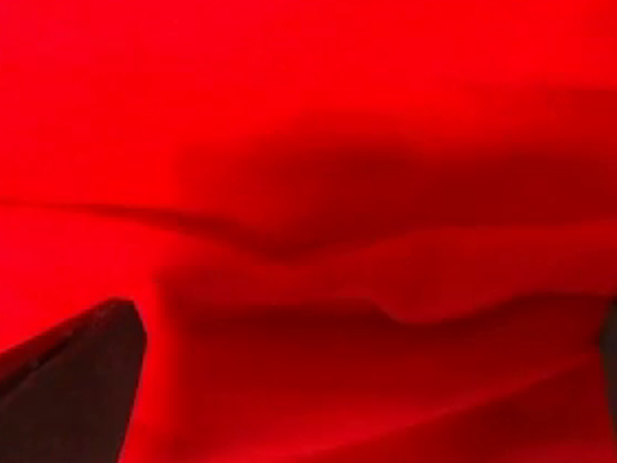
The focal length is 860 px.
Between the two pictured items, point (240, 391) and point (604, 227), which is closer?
point (604, 227)

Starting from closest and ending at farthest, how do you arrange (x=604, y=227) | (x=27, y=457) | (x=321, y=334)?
(x=27, y=457)
(x=604, y=227)
(x=321, y=334)

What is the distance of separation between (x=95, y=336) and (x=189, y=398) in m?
0.045

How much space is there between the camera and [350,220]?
0.497ft

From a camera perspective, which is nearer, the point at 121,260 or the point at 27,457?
the point at 27,457

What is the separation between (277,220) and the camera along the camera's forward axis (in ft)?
0.509

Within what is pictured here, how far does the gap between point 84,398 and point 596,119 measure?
8.9 centimetres

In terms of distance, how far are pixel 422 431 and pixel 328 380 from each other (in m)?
0.021

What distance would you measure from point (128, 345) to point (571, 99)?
83 millimetres

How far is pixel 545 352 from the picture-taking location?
0.496 feet

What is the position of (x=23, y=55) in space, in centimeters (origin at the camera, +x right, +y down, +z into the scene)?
(-4.9, -3.1, 15.5)

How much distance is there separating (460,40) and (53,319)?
9.7 centimetres

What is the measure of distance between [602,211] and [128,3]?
0.282ft

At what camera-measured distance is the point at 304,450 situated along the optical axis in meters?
0.169

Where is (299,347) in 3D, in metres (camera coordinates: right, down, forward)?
(-0.001, 0.022, 0.164)

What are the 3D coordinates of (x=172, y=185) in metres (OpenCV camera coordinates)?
(-0.024, -0.008, 0.158)

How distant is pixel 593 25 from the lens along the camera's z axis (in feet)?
0.418

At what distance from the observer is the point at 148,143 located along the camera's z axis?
0.511ft

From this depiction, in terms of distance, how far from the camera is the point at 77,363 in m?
0.125

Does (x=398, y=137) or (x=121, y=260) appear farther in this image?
(x=121, y=260)

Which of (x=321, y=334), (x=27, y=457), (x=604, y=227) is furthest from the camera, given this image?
(x=321, y=334)

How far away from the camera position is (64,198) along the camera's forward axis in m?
0.165

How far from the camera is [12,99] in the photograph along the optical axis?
159 millimetres
